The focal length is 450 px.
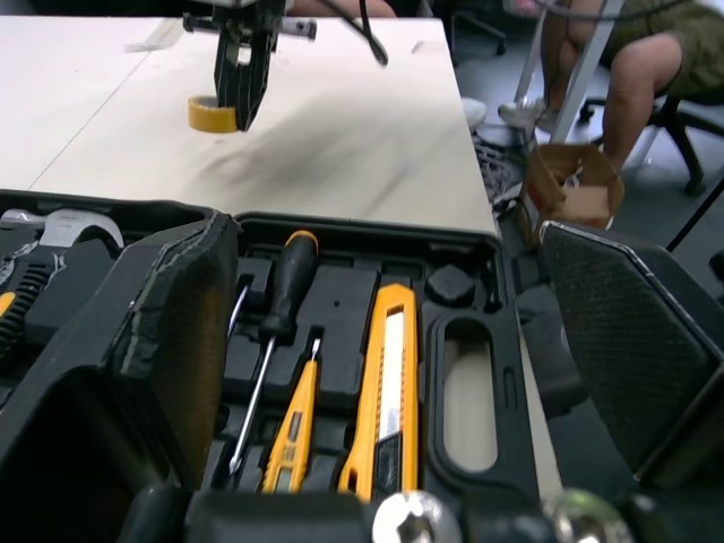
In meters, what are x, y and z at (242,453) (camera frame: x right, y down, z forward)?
(-0.051, 0.078, 0.188)

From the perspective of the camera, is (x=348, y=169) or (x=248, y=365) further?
(x=348, y=169)

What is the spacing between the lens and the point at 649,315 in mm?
65

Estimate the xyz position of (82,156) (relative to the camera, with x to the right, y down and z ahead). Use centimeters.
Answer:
(-23.6, -9.5, 37.3)

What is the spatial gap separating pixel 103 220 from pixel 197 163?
10.3 centimetres

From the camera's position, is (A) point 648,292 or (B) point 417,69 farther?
(B) point 417,69

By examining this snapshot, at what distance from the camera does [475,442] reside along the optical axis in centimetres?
20.3

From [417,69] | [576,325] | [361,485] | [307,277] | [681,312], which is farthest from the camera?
[417,69]

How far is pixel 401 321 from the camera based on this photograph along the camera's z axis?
0.770ft

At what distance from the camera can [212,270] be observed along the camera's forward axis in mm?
77

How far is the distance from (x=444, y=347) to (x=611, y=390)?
0.148m

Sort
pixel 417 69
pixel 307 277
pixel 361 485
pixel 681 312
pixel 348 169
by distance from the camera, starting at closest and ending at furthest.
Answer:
pixel 681 312, pixel 361 485, pixel 307 277, pixel 348 169, pixel 417 69

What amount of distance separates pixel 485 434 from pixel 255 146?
11.69 inches

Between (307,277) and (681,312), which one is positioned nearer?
(681,312)

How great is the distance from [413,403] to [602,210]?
1.311 m

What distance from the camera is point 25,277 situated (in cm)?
24.4

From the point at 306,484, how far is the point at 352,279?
0.114 metres

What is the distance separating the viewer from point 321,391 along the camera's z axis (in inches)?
8.07

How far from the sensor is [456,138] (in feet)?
1.323

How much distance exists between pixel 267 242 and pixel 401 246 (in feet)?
0.276

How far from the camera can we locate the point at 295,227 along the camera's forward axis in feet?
0.903

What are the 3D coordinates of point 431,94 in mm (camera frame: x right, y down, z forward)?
(73, -182, 464)

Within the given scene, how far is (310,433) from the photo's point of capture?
197 mm
